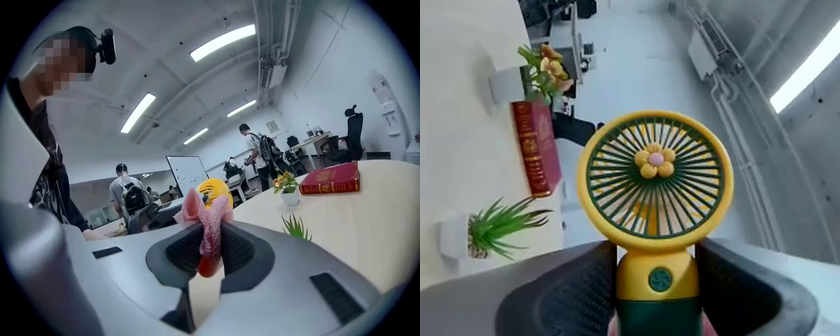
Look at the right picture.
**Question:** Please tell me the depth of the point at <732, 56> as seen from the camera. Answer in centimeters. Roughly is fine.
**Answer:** 282 cm

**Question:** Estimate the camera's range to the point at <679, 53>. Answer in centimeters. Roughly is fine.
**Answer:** 378 cm

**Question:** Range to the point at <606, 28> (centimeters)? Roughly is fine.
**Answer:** 372 cm

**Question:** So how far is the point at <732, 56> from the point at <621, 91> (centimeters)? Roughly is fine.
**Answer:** 194 cm

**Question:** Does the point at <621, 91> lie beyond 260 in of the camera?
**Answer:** No

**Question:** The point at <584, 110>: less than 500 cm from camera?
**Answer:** Yes

